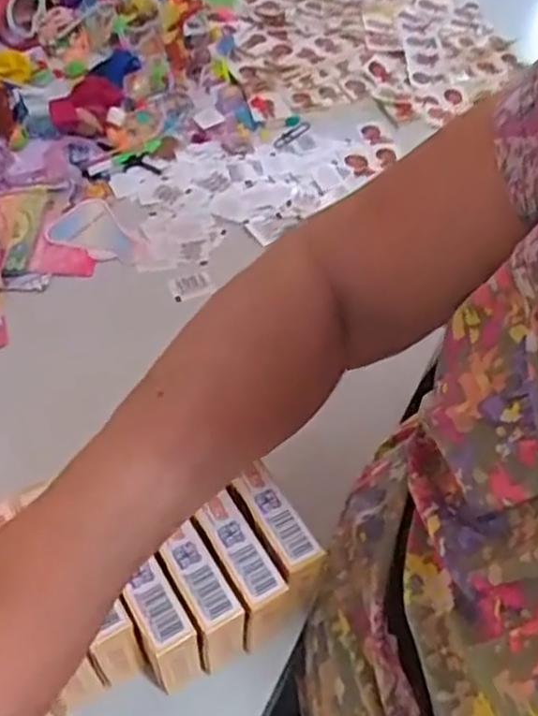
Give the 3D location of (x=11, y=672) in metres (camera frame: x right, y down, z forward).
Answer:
(-0.079, 0.098, 0.225)

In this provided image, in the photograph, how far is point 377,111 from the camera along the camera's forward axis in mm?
680

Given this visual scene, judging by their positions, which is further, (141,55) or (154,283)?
(141,55)

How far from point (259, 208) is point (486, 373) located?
35.5 cm

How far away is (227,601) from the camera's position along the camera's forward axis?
32.8cm

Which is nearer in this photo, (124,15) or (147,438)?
(147,438)

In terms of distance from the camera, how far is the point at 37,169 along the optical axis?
0.610 m

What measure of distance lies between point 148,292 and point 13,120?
22.4 cm

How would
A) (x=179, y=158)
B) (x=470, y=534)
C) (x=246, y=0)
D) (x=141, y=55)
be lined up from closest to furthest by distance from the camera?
(x=470, y=534), (x=179, y=158), (x=141, y=55), (x=246, y=0)

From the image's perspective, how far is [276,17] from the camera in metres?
0.762

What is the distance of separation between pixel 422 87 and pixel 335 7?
154mm

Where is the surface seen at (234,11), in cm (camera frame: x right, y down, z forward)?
(-3.5, -37.3, 77.9)

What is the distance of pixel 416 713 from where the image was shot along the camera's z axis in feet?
0.990

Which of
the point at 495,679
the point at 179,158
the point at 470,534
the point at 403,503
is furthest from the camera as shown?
the point at 179,158

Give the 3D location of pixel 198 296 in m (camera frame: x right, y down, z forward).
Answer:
(-0.052, -0.046, 0.537)

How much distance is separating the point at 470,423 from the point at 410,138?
1.496 ft

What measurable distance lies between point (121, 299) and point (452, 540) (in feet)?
1.080

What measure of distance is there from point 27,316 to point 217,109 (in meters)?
0.287

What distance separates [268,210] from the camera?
1.940ft

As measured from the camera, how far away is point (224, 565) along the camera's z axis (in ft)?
1.121

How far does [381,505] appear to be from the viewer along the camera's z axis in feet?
1.208

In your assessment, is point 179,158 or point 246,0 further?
point 246,0

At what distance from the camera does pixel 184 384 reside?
29.8 cm
